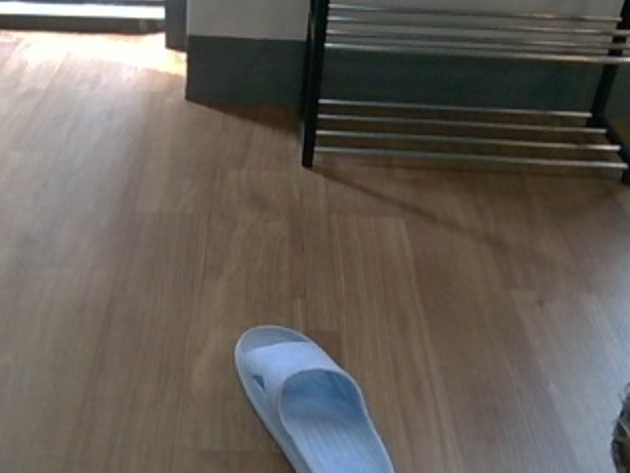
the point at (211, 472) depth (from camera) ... 711 mm
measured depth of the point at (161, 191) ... 1110 mm
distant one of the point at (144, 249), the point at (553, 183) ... the point at (553, 183)
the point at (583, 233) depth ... 1099 mm
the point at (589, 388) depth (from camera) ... 847 mm
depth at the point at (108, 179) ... 1128 mm
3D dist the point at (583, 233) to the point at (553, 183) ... 134 mm
